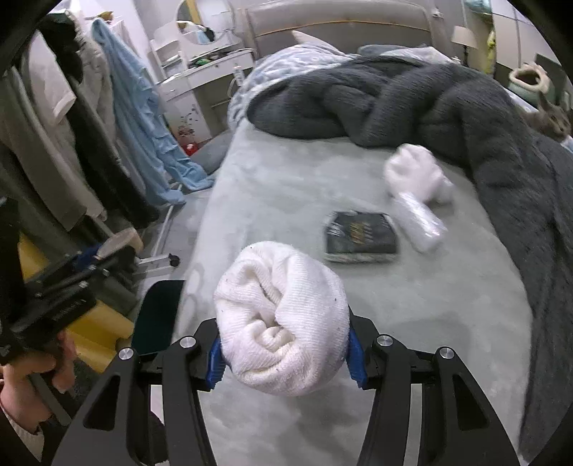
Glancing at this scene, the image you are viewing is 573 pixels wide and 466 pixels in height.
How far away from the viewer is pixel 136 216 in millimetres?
591

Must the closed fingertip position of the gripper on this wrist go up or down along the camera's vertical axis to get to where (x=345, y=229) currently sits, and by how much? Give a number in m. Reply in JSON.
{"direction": "up", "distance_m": 0.049}

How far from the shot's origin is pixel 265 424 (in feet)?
0.42

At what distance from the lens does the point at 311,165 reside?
0.33m

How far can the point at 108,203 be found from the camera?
542 mm

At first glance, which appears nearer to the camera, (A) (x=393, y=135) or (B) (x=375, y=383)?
(B) (x=375, y=383)

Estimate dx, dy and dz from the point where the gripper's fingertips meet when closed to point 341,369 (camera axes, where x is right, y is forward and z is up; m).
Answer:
(0.042, 0.019, -0.064)

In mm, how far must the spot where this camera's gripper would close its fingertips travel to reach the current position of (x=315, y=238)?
119

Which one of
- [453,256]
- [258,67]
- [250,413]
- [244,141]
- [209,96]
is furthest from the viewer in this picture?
[209,96]

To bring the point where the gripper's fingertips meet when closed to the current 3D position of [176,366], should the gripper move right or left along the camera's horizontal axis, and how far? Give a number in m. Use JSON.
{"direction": "left", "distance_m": 0.039}

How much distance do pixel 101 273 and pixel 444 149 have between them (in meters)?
0.45

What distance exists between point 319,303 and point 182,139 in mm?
1830

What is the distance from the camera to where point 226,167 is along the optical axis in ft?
1.37

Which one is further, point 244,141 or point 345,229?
point 244,141

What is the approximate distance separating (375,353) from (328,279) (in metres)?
0.04

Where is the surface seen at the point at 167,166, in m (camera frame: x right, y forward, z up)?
(-0.714, 1.126, 0.452)

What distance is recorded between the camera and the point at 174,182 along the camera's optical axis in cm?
120.8

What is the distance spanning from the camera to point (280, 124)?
1.266 feet

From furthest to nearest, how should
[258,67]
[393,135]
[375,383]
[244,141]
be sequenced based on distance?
1. [258,67]
2. [244,141]
3. [393,135]
4. [375,383]

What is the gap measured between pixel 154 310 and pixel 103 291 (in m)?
0.44

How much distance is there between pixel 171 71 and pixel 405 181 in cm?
195.1

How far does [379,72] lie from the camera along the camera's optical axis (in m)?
0.33

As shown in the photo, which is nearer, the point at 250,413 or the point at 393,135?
the point at 250,413

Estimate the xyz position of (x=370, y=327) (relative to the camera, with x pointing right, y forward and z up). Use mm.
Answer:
(36, 85, -37)

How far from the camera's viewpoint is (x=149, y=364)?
0.210ft

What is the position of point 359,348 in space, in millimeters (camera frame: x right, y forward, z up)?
(28, 74, -41)

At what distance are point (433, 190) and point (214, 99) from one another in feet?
6.15
